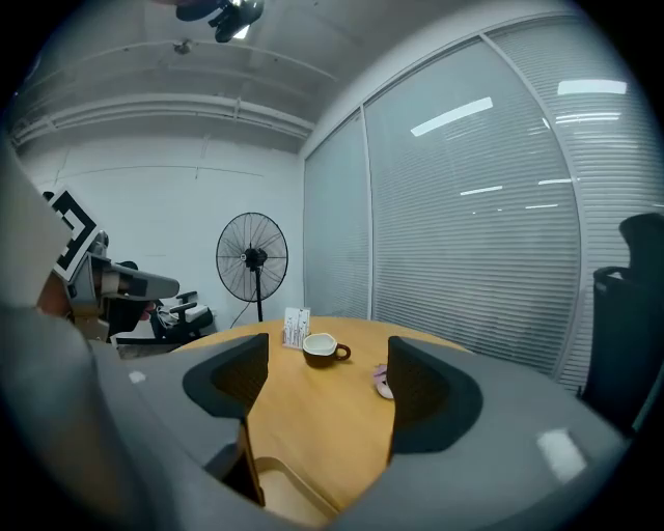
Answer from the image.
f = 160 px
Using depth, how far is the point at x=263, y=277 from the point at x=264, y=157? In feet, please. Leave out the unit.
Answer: 5.2
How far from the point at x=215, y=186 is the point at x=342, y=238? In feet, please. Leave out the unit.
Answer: 5.2
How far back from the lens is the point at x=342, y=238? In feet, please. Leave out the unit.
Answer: 4.1
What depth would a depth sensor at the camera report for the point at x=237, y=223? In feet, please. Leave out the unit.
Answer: 3.9
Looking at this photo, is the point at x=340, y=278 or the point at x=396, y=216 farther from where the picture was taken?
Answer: point at x=340, y=278
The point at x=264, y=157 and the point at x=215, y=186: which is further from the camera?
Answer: point at x=264, y=157
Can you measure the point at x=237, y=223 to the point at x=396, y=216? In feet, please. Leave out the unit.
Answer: 4.1
